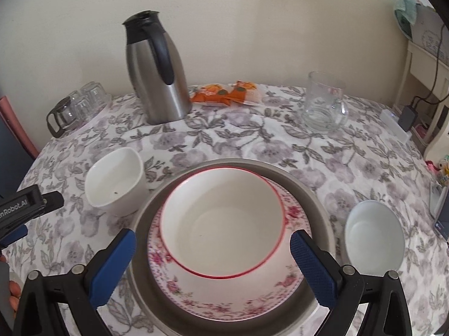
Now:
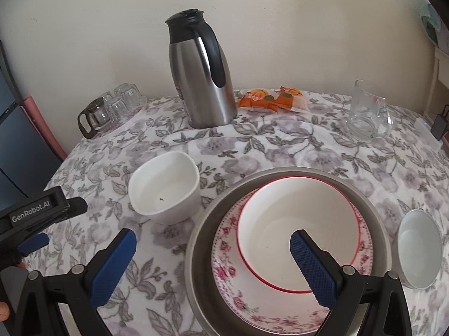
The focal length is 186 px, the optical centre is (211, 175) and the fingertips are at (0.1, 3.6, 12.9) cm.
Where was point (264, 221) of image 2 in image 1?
[196, 211]
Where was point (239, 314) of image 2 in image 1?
[171, 297]
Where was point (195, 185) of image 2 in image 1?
[138, 179]
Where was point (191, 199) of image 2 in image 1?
[137, 192]
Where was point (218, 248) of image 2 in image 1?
[155, 236]
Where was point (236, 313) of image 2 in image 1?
[168, 296]
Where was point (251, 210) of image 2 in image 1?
[176, 201]
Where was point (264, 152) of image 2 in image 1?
[211, 145]
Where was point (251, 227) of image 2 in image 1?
[180, 217]
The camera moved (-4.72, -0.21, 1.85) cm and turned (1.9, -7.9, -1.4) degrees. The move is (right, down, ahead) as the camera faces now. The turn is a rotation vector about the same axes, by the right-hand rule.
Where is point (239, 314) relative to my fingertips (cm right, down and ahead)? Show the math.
Same point in image 1: (171, 297)
Lens distortion: too large to triangulate
Depth ≈ 13.2 cm
Right of the camera ≈ 2.5 cm
Down from the camera ≈ 12.5 cm
Offset = (right, down, depth) - fingertips = (2.5, 12.5, 13.2) - (0.1, 3.6, 12.9) = (2.4, 8.9, 0.3) cm
Between the fingers? no
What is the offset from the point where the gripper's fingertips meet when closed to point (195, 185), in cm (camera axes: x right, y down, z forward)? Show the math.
Same point in image 1: (138, 179)
Lens distortion: too large to triangulate
Depth ≈ 24.2 cm
Right of the camera = (x - centre x) * depth / focal length = (195 - 211) * 24.2 / 186 = -2.1 cm
Down from the camera = (y - centre y) * depth / focal length = (185 - 175) * 24.2 / 186 = 1.3 cm
Offset = (right, down, depth) - fingertips = (-2.1, 1.3, 24.2) - (0.1, 3.6, 12.9) = (-2.2, -2.3, 11.3) cm
Between the fingers? no
